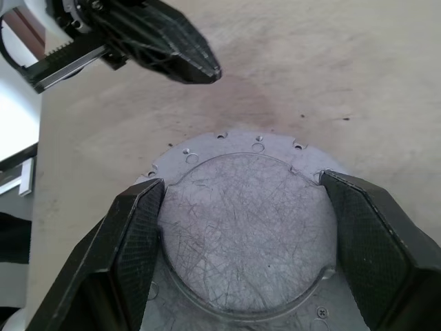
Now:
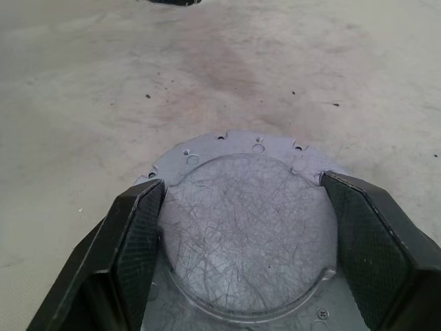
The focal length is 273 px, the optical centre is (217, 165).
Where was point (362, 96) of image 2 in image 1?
[372, 106]
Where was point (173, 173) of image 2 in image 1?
moved
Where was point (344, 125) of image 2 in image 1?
[357, 138]
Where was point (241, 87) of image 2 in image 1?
[252, 119]
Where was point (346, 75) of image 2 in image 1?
[353, 88]
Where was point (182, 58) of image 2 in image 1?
[196, 103]
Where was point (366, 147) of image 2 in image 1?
[382, 157]
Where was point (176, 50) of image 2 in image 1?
[190, 97]
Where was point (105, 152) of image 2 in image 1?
hidden
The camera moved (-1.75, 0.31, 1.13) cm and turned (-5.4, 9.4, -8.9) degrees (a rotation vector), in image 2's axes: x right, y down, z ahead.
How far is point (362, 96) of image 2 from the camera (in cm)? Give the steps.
Match in image 1: (372, 106)
Lens distortion: small
Corrected for the turn = (372, 106) rotated by (5.4, -9.4, 8.9) degrees = (328, 104)
Disparity in x = 328 - 362 = -34 px
Pixels from centre = 328 - 217 = 111 px
Depth = (focal length * move right - pixels from centre * move ahead) / disparity = (273 * (-1.75) - 111 * 1.13) / (-34) = (-477.75 - 125.43) / (-34) = -603.18 / (-34) = 17.7 cm
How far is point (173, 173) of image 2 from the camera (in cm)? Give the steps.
Match in image 1: it moved, so can't triangulate
Depth ~ 10.7 cm
